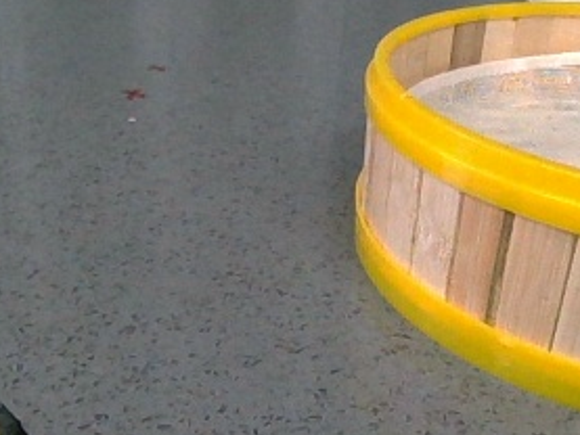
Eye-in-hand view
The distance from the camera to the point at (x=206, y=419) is 9 inches.
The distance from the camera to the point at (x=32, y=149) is 15 inches.
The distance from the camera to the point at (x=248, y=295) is 11 inches.
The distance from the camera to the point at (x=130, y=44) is 21 inches.
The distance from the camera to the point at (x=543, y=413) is 9 inches.
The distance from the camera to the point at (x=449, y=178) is 9 inches.
